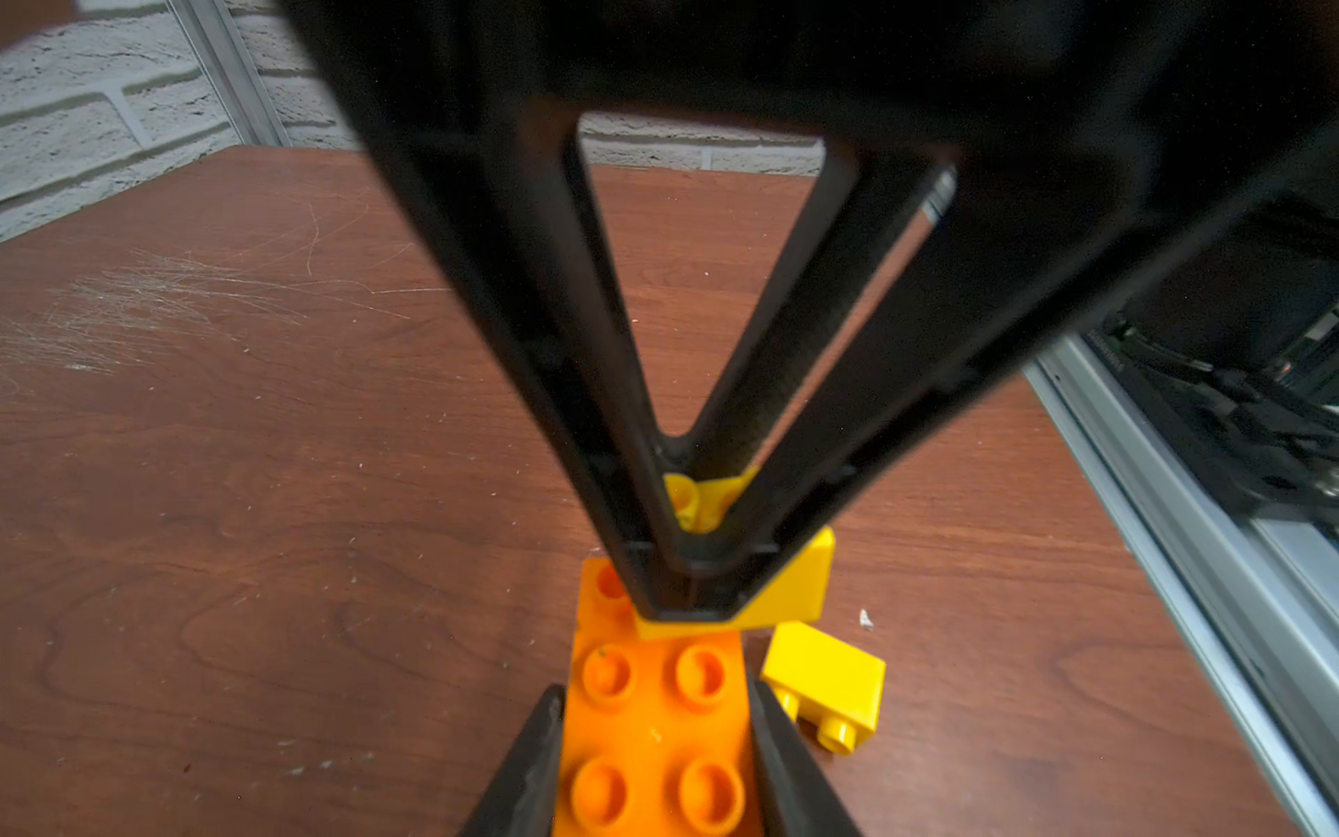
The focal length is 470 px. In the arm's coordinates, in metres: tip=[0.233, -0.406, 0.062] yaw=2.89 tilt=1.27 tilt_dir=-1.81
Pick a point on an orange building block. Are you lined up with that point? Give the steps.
Orange building block: at (657, 745)
Going straight down, the gripper lands at: (659, 697)
Error right in the image ≈ -0.001 m
Error up in the image ≈ -0.009 m
Image right, in the arm's axes = (cos(yaw), sin(yaw)) = (cos(2.89), sin(2.89)) = (-0.969, 0.249)
Image up, in the arm's axes = (-sin(yaw), cos(yaw)) = (-0.249, -0.969)
Move = error right · image right + error up · image up = -0.001 · (-0.969, 0.249) + (-0.009) · (-0.249, -0.969) = (0.003, 0.008) m
Goal = tip + move = (0.233, -0.406) + (0.003, 0.008) = (0.236, -0.398) m
Length of the move = √(0.003² + 0.008²) = 0.009 m
Lined up (within 0.02 m)? 0.009 < 0.02, so yes
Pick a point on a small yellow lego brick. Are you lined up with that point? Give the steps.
Small yellow lego brick: at (825, 678)
Going straight down, the gripper lands at: (659, 697)
Error right in the image ≈ 0.045 m
Error up in the image ≈ 0.016 m
Image right, in the arm's axes = (cos(yaw), sin(yaw)) = (cos(2.89), sin(2.89)) = (-0.969, 0.249)
Image up, in the arm's axes = (-sin(yaw), cos(yaw)) = (-0.249, -0.969)
Move = error right · image right + error up · image up = 0.045 · (-0.969, 0.249) + 0.016 · (-0.249, -0.969) = (-0.048, -0.004) m
Goal = tip + move = (0.233, -0.406) + (-0.048, -0.004) = (0.185, -0.410) m
Length of the move = √((-0.048)² + (-0.004)²) = 0.048 m
Lined up (within 0.02 m)? 0.048 ≥ 0.02, so no
